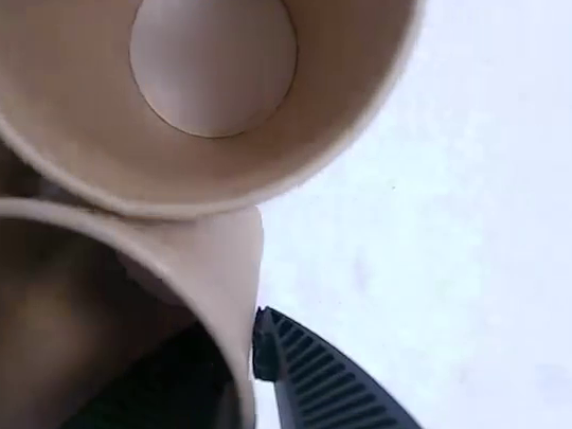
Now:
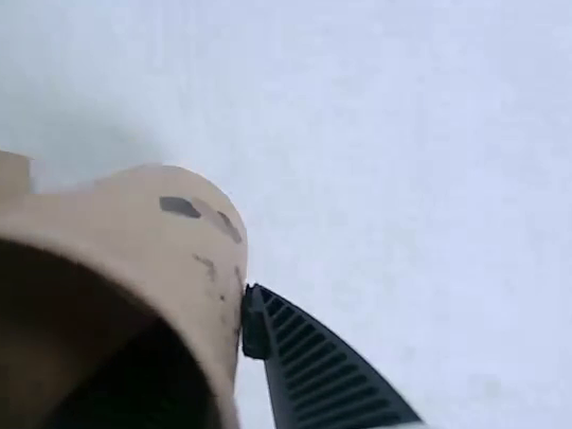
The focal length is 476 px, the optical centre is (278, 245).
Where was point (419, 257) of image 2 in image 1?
[511, 169]
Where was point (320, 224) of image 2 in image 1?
[409, 100]
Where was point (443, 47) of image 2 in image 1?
out of view
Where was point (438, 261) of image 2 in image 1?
[529, 178]
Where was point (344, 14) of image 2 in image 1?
out of view
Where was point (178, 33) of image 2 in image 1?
out of view
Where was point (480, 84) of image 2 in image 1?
out of view
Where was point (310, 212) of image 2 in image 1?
[402, 82]
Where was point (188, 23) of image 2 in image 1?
out of view
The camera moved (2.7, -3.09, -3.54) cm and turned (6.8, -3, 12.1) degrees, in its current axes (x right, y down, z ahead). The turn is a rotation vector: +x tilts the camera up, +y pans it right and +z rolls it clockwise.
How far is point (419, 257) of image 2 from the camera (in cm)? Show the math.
Same point in image 1: (511, 169)
Lens distortion: small
Corrected for the turn = (511, 169) rotated by (-6.8, 3, -12.1) degrees = (522, 175)
Disparity in x = 522 - 419 = 103 px
Pixels from centre = 522 - 278 = 244 px
Depth = (focal length * move right - pixels from centre * move ahead) / disparity = (476 * 2.7 - 244 * (-3.54)) / 103 = (1285.2 - (-863.76)) / 103 = 2148.96 / 103 = 20.9 cm
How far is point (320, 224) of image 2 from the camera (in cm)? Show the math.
Same point in image 1: (409, 100)
Lens distortion: small
Corrected for the turn = (409, 100) rotated by (-6.8, 3, -12.1) degrees = (404, 132)
Disparity in y = 132 - 224 = -92 px
Pixels from centre = 132 - 245 = -113 px
Depth = (focal length * move down - pixels from centre * move ahead) / disparity = (476 * (-3.09) - (-113) * (-3.54)) / (-92) = (-1470.84 - 400.02) / (-92) = -1870.86 / (-92) = 20.3 cm
